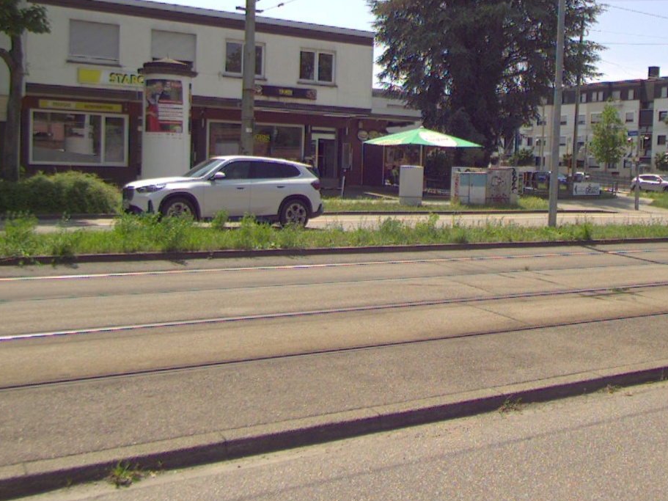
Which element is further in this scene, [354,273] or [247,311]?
[354,273]

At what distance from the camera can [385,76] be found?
44537 mm

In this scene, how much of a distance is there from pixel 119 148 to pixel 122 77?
10.9 feet

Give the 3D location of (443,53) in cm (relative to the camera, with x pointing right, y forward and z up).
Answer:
(700, 4504, 1209)

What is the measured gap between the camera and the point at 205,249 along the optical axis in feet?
36.1

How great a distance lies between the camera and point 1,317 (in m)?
6.74

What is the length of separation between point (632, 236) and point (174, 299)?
36.6ft

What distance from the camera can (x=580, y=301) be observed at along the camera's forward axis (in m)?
8.16

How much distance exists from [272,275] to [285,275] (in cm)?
18

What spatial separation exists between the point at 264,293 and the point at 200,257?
2752 millimetres

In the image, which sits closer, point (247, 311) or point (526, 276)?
point (247, 311)

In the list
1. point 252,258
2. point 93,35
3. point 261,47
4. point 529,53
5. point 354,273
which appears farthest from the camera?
point 529,53

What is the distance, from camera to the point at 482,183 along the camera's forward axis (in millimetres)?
27844

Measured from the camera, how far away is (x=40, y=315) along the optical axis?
22.5 feet

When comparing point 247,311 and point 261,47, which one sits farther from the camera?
point 261,47

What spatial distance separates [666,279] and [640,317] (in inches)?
115

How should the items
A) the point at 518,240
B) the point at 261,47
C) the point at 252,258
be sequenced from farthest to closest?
the point at 261,47 → the point at 518,240 → the point at 252,258

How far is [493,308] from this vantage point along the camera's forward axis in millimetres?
7613

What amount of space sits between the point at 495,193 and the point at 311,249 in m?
17.9

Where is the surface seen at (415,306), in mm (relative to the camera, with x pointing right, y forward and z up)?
(869, 7629, -566)

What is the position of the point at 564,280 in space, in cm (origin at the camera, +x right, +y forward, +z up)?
(311, 964, -39)

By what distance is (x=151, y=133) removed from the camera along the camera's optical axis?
2090 cm

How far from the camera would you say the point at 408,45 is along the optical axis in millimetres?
39035
